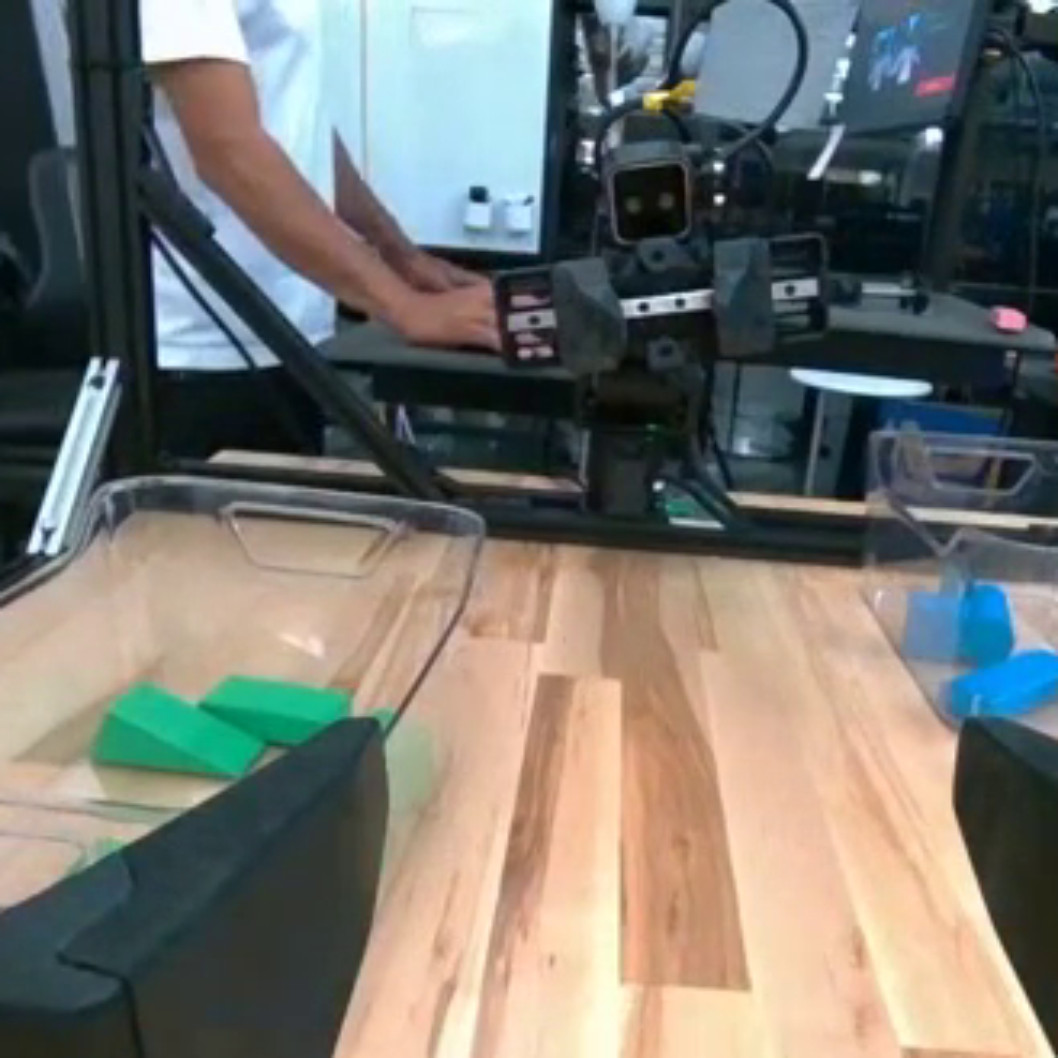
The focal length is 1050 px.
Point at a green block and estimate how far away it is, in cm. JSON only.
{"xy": [162, 738], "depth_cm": 42.9}
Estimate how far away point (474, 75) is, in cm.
307.6
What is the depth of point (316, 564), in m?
0.693
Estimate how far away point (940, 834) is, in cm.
44.0
